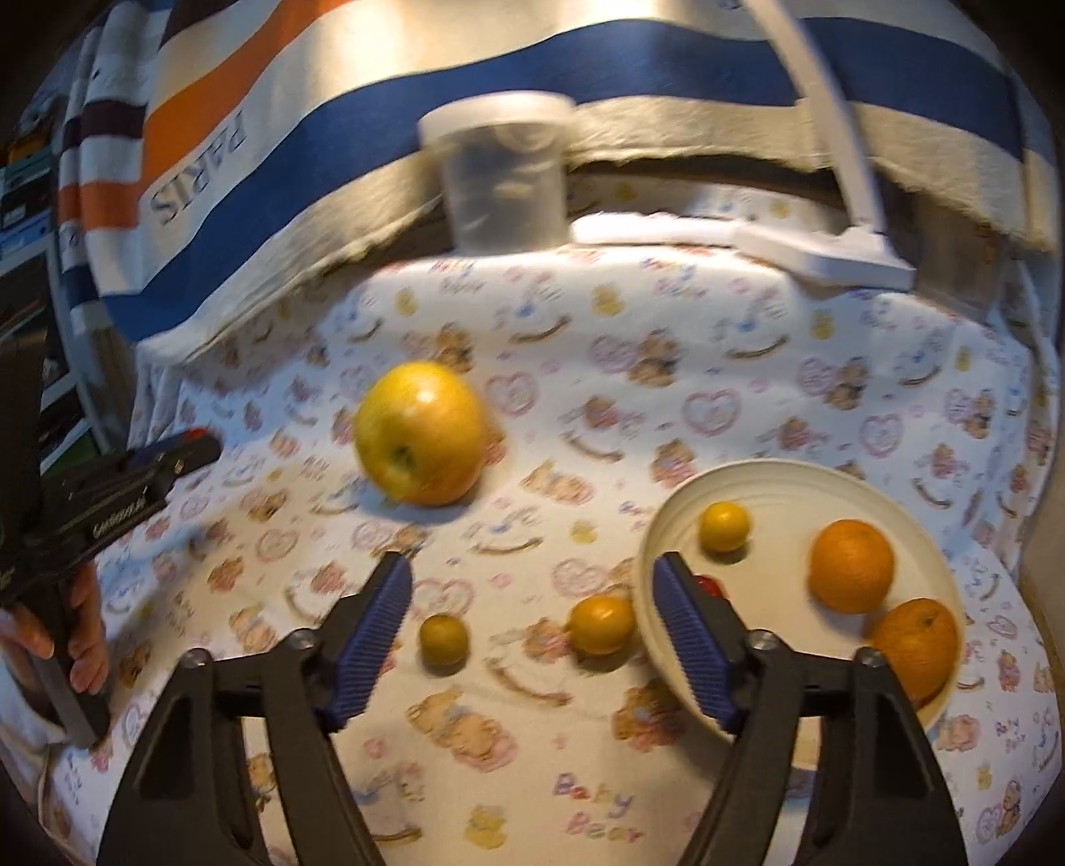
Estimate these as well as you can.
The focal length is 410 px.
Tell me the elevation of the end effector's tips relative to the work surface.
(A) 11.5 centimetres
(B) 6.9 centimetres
(B) 6.9 centimetres
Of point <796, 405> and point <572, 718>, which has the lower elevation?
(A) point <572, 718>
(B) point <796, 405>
(A) point <572, 718>
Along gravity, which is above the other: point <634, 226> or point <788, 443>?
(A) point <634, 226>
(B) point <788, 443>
(A) point <634, 226>
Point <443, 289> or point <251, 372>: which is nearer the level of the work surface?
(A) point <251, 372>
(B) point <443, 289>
(A) point <251, 372>
